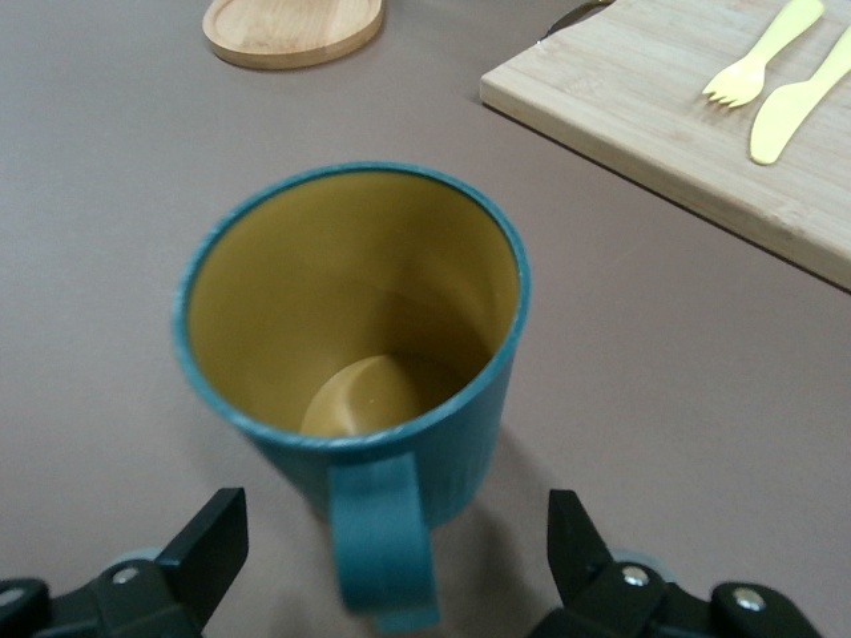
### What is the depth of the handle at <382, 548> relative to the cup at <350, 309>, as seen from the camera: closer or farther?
closer

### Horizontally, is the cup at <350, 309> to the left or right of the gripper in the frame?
left

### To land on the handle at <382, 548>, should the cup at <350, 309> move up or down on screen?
down

